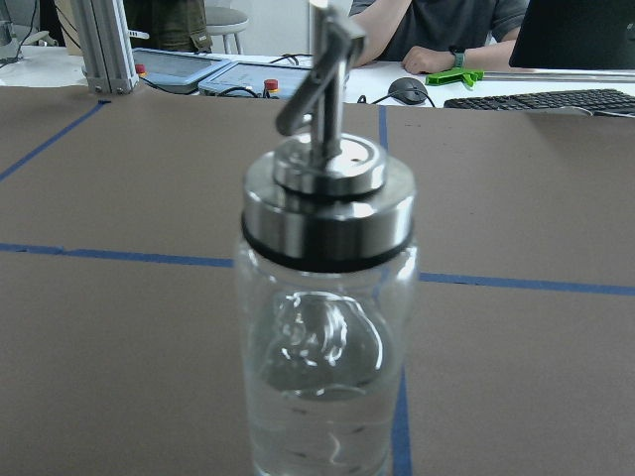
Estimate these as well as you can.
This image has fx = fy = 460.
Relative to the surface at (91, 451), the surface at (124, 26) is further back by 41 cm.
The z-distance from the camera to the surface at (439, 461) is 24 cm.
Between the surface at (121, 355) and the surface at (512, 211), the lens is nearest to the surface at (121, 355).
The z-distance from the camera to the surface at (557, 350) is 30 cm.
